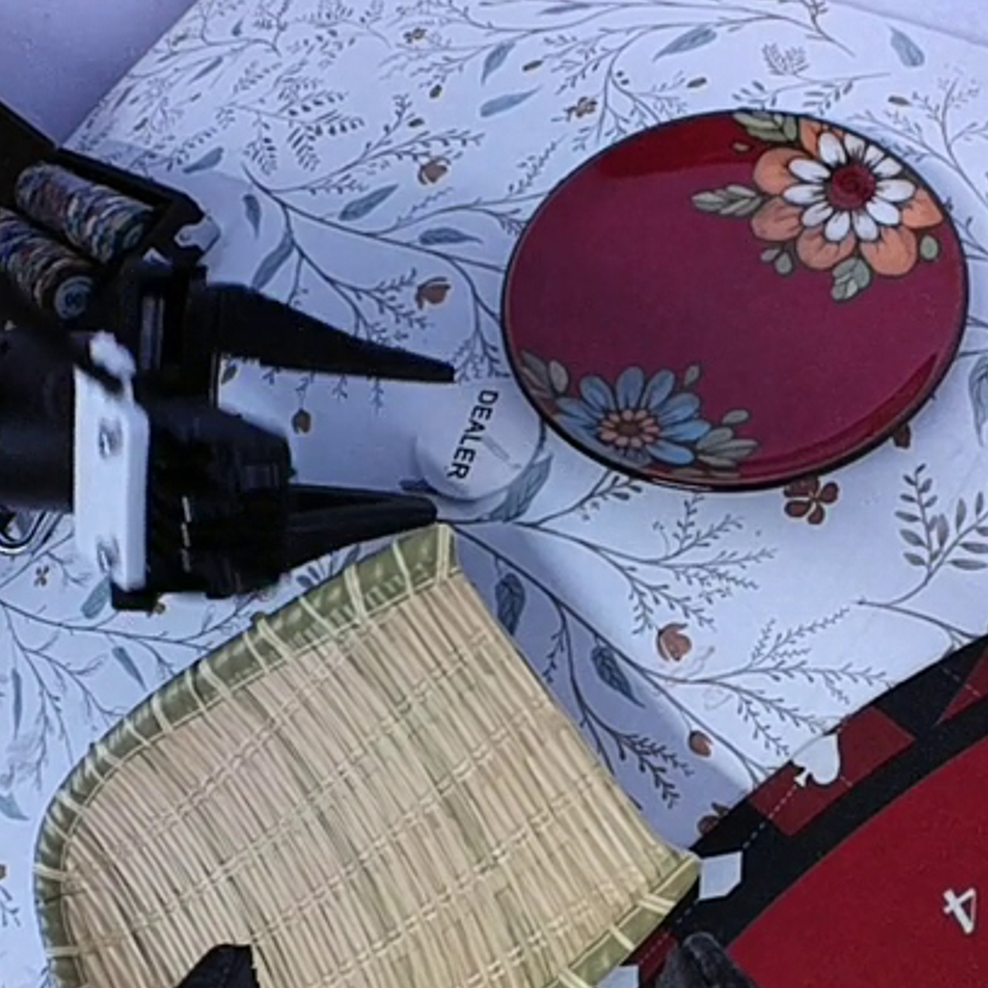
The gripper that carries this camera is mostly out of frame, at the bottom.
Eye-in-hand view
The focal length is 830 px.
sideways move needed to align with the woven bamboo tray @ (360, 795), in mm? 27 millimetres left
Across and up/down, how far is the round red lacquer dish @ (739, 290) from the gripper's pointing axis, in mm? 98 millimetres right / 59 millimetres up
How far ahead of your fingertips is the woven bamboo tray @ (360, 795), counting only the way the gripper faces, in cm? About 13.0 centimetres
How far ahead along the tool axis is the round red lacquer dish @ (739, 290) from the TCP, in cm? About 20.8 centimetres
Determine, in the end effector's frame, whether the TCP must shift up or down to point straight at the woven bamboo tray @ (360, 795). Down
